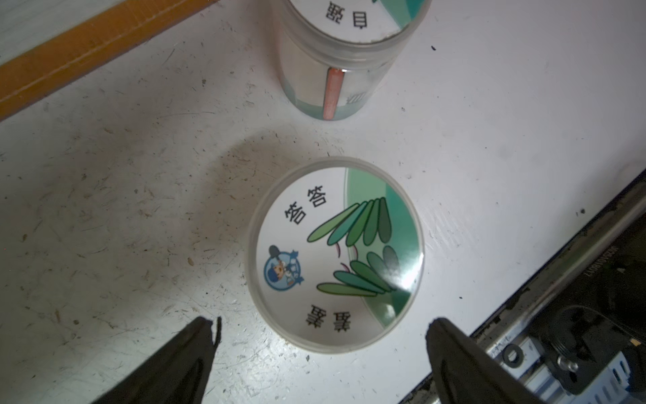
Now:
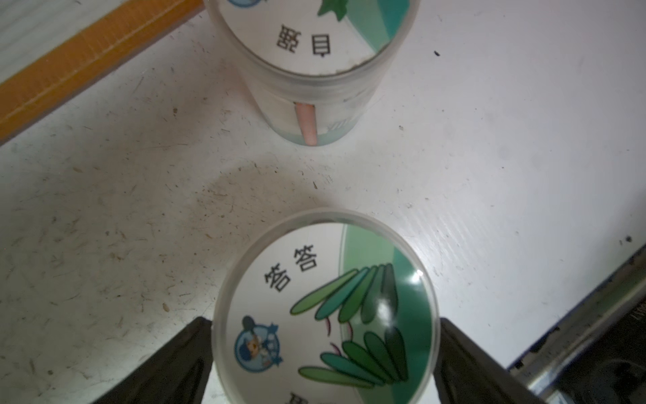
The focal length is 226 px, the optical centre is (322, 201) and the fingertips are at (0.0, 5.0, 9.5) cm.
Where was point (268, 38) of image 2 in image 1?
[318, 10]
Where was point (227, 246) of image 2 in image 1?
[249, 207]
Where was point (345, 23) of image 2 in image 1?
[378, 4]
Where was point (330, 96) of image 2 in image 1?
[361, 63]
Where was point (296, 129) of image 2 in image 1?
[319, 99]
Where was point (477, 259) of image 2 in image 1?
[464, 224]
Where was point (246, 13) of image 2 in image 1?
out of view
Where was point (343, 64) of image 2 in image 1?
[376, 36]
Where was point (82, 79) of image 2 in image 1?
[121, 46]
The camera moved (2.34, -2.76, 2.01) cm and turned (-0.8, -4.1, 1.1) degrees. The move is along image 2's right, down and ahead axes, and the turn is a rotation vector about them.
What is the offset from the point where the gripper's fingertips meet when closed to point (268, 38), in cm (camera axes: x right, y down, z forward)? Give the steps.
Same point in image 1: (318, 10)
Lens distortion: small
Corrected for the turn = (318, 10) rotated by (0.8, 4.1, -1.1) degrees = (330, 4)
Parallax in x = 330 − 268 = 62 px
Pixels from centre = 330 − 322 = 8 px
Depth = (focal length × move right − pixels from centre × move ahead) ÷ parallax = (226 × 2.34 − 8 × 2.01) ÷ 62 = (528.84 − 16.08) ÷ 62 = 512.76 ÷ 62 = 8.3 cm
Right of the camera ≈ -2.0 cm
Down from the camera ≈ -5.6 cm
Offset = (right, down, depth) − fingertips = (-2.0, -5.6, 8.3) − (0.0, 5.0, 9.5) = (-2.0, -10.6, -1.2) cm
Between the fingers? no
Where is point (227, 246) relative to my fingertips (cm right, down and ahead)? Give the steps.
Same point in image 1: (249, 207)
Lens distortion: small
Corrected for the turn = (249, 207) rotated by (0.8, 4.1, -1.1) degrees = (267, 205)
Parallax in y = 205 − 246 = -41 px
Pixels from centre = 205 − 201 = 4 px
Depth = (focal length × move down − pixels from centre × move ahead) ÷ parallax = (226 × (-2.76) − 4 × 2.01) ÷ (-41) = (-623.76 − 8.04) ÷ (-41) = -631.8 ÷ (-41) = 15.4 cm
Right of the camera ≈ -6.5 cm
Down from the camera ≈ 2.9 cm
Offset = (right, down, depth) − fingertips = (-6.5, 2.9, 15.4) − (0.0, 5.0, 9.5) = (-6.5, -2.1, 5.9) cm
Between the fingers? no
